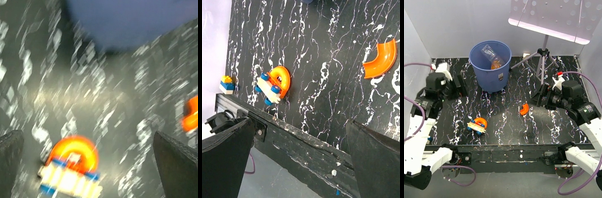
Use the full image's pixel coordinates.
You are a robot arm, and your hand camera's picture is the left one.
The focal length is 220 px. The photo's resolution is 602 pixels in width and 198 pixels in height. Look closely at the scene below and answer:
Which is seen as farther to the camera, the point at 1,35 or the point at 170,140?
the point at 1,35

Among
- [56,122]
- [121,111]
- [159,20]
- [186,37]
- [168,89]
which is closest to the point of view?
[159,20]

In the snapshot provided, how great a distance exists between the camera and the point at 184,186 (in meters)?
0.10

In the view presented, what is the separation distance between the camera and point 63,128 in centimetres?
42.7

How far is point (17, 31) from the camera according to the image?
421 mm

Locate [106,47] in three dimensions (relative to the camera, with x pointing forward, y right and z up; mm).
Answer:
(435, 13, 99)

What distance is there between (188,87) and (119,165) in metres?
0.25

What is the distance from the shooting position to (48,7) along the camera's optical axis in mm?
448

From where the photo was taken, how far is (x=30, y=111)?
1.346ft

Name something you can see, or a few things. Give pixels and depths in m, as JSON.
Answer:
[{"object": "wheeled orange-arch toy", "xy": [71, 167], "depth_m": 0.398}]

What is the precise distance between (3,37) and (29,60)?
0.06m

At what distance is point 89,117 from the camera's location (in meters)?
0.45

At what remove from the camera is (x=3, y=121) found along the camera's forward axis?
1.287ft

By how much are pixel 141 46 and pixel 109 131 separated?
0.20 m

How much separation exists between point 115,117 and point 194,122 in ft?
0.64

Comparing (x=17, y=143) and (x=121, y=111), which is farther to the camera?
(x=121, y=111)

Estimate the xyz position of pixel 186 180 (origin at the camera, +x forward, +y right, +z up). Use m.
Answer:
(0.099, 0.039, -0.037)

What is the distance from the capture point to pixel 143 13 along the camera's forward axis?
0.945 ft
